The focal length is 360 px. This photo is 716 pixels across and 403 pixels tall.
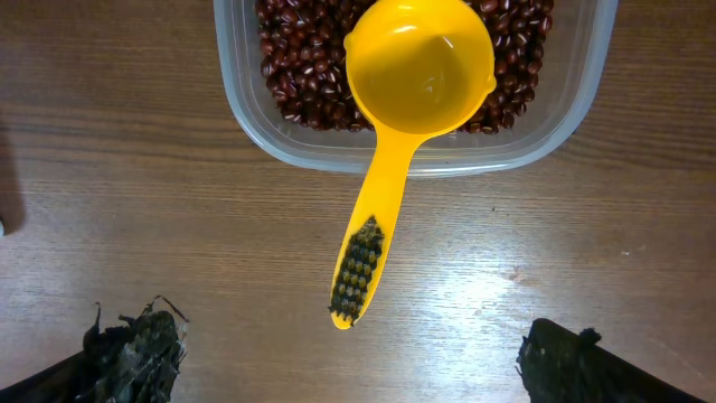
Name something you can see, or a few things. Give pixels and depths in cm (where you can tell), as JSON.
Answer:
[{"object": "yellow scoop", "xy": [420, 67], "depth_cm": 16.2}, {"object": "clear tub", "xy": [337, 151]}]

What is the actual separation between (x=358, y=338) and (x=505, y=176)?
6.58 inches

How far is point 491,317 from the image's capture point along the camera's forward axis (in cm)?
28.2

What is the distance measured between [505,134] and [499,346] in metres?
0.19

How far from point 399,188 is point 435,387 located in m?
0.23

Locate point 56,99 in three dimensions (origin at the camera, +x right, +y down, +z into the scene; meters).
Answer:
(-0.189, -0.064, 0.228)

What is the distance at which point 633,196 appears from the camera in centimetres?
24.6

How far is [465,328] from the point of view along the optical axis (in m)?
0.29

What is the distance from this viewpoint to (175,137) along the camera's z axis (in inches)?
9.26

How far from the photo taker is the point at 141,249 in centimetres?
26.4

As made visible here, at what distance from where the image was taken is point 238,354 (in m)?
0.30

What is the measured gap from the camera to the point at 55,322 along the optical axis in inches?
11.37

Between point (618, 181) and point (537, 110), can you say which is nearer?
point (537, 110)

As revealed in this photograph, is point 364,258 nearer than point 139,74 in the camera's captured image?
Yes

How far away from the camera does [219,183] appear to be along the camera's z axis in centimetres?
24.6

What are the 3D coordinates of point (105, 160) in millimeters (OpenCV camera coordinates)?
(-167, -27, 241)

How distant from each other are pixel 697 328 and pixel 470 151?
0.885 ft

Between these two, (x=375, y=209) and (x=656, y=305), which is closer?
(x=375, y=209)
